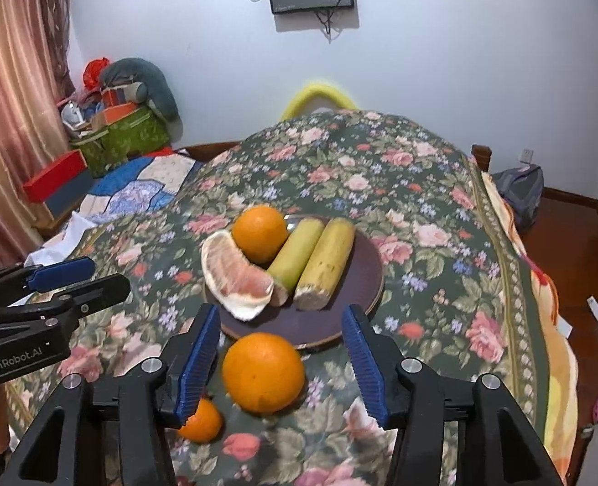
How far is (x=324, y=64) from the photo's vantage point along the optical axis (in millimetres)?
1221

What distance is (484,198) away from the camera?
43.6 centimetres

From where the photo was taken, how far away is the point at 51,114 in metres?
1.098

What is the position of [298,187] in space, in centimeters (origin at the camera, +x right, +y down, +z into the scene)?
(-0.1, -9.7, 48.9)

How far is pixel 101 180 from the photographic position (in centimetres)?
89.1

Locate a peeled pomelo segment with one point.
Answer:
(235, 276)

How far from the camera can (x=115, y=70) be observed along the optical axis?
47.11 inches

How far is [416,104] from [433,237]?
1.223 meters

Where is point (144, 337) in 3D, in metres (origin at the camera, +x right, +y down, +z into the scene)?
(-0.161, 0.100, 0.255)

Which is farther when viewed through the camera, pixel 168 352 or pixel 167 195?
pixel 167 195

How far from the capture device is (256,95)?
139.4 centimetres

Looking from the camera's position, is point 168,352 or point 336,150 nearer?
point 168,352

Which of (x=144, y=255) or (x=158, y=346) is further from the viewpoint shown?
(x=144, y=255)

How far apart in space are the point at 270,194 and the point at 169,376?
0.424 meters

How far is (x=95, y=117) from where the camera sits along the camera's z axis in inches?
46.70

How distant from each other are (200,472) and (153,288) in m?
0.225

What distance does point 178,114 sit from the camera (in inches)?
60.08

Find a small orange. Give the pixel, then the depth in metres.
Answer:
(201, 424), 0.165 metres

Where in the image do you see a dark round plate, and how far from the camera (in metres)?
[367,269], 0.295 metres

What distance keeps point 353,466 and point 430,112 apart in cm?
153.8
